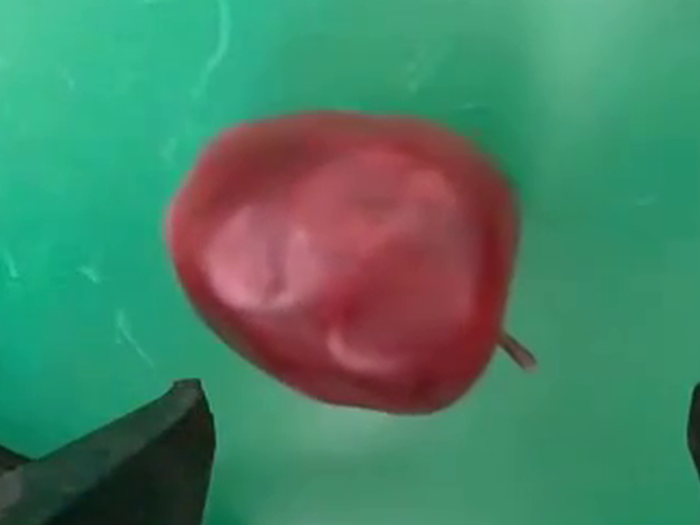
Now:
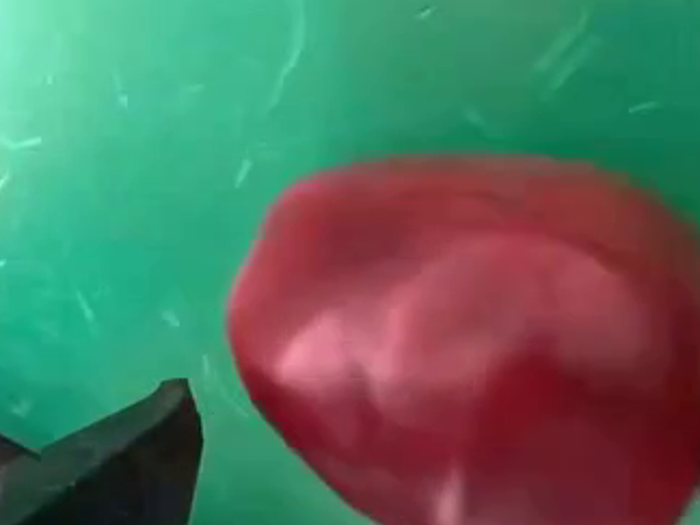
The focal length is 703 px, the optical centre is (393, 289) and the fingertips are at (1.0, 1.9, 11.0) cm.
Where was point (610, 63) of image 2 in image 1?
[451, 73]
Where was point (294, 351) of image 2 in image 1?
[222, 238]
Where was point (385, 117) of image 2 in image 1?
[290, 106]
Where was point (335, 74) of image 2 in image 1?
[251, 70]
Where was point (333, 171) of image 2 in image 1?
[253, 128]
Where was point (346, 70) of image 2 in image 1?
[260, 67]
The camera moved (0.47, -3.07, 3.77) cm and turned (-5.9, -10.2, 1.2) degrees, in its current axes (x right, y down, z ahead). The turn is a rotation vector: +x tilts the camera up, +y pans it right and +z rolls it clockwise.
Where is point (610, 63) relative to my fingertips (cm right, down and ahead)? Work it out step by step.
In image 1: (451, 73)
Lens distortion: small
Corrected for the turn = (451, 73) rotated by (5.9, 10.2, -1.2) degrees = (580, -20)
Disparity in y = -20 - 63 = -83 px
Pixels from centre = -20 - 289 = -309 px
Depth = (focal length * move down - pixels from centre * move ahead) / disparity = (703 * (-3.07) - (-309) * 3.77) / (-83) = (-2158.21 - (-1164.93)) / (-83) = -993.28 / (-83) = 12.0 cm
Right of the camera = (x - centre x) * depth / focal length = (610 - 393) * 12.0 / 703 = 3.7 cm
Down from the camera = (y - centre y) * depth / focal length = (63 - 289) * 12.0 / 703 = -3.9 cm
From the fingertips = (right, down, depth) - fingertips = (3.7, -3.9, 12.0) - (1.0, 1.9, 11.0) = (2.7, -5.8, 1.0) cm
Between the fingers? no
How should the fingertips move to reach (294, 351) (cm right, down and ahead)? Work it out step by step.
In image 1: (222, 238)
Lens distortion: small
Corrected for the turn = (222, 238) rotated by (5.9, 10.2, -1.2) degrees = (347, 169)
Disparity in y = 169 - 351 = -182 px
Pixels from centre = 169 - 289 = -120 px
Depth = (focal length * move down - pixels from centre * move ahead) / disparity = (703 * (-3.07) - (-120) * 3.77) / (-182) = (-2158.21 - (-452.4)) / (-182) = -1705.81 / (-182) = 9.4 cm
Right of the camera = (x - centre x) * depth / focal length = (294 - 393) * 9.4 / 703 = -1.3 cm
Down from the camera = (y - centre y) * depth / focal length = (351 - 289) * 9.4 / 703 = 0.8 cm
From the fingertips = (right, down, depth) - fingertips = (-1.3, 0.8, 9.4) - (1.0, 1.9, 11.0) = (-2.3, -1.1, -1.6) cm
Between the fingers? maybe
